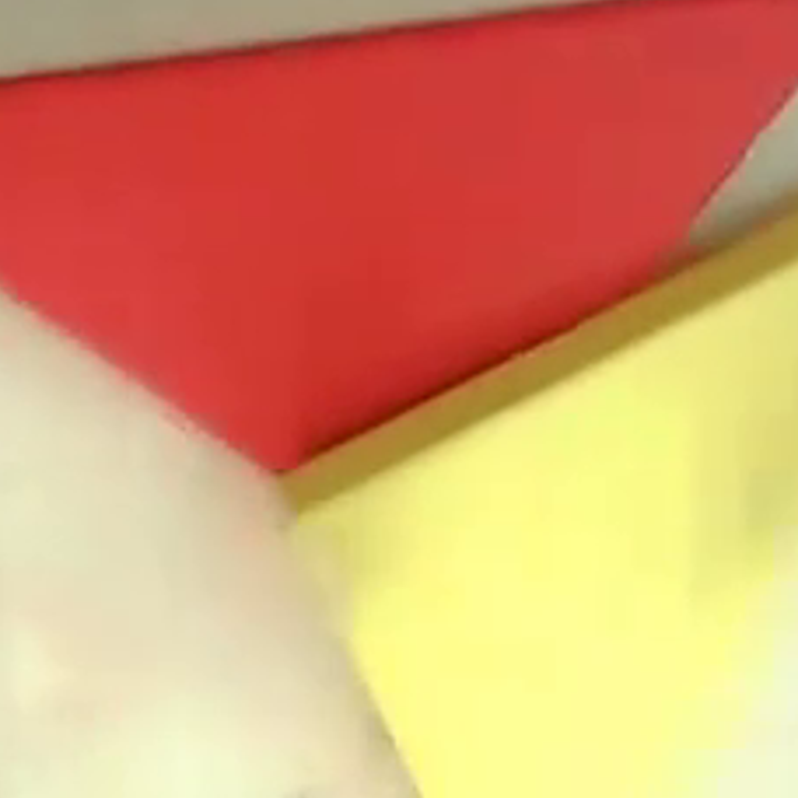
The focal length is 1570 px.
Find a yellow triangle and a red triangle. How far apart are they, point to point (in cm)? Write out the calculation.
Yellow triangle: at (558, 547), depth: about 14.6 cm
Red triangle: at (302, 232), depth: about 13.7 cm
Gap in the image plane: about 3.6 cm
Depth gap = 14.6 - 13.7 = 0.9 cm
Straight-line distance = sqrt(gap in the image plane^2 + depth gap^2) = sqrt(3.6^2 + 0.9^2) = 3.7 cm
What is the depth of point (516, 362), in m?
0.142
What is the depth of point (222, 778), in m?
0.164
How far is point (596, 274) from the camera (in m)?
0.140
